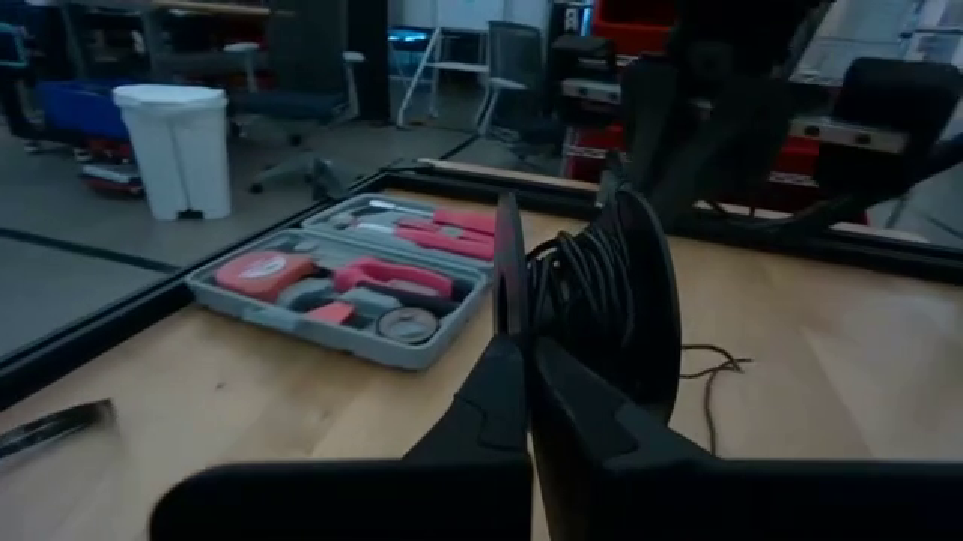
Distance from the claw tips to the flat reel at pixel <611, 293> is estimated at 1.2 in.
